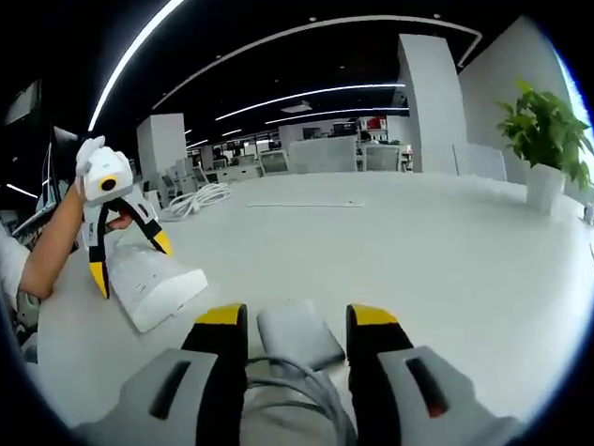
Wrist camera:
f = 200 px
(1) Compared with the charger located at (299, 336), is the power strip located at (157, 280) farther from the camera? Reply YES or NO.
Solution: YES.
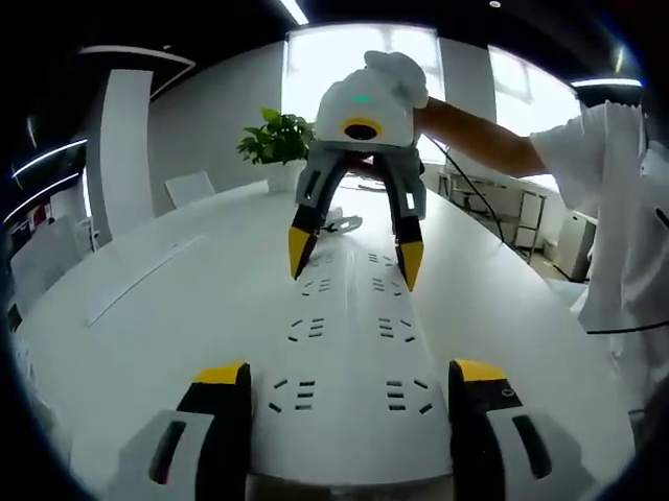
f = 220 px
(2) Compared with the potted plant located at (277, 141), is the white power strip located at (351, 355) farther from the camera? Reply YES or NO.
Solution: NO.
